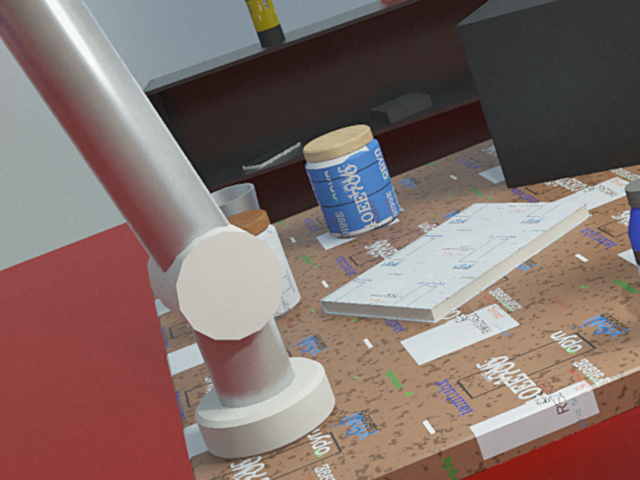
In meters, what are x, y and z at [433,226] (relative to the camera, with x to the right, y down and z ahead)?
(0.124, -0.015, 1.433)

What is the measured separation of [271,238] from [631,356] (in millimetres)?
445

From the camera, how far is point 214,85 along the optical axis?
3237 millimetres

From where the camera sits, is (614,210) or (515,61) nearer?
(614,210)

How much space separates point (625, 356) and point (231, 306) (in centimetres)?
29.6

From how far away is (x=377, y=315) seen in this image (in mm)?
1225

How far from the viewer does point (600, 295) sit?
1.094 m

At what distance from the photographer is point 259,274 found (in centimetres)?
99.9

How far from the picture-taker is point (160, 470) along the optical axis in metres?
3.038

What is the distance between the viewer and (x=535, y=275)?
1.188 metres

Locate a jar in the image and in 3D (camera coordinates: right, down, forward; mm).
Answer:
[351, 182], at (35, -64, 1465)

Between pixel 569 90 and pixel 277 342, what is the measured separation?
0.519 meters

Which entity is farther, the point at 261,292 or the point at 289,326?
the point at 289,326

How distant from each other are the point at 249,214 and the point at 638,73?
42.6cm

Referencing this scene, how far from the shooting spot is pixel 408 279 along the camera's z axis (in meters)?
1.251

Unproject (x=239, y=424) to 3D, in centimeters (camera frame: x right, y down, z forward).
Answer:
(-6.2, 14.2, 101.3)

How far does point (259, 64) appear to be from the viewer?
3223mm

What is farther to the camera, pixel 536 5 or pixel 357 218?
pixel 357 218
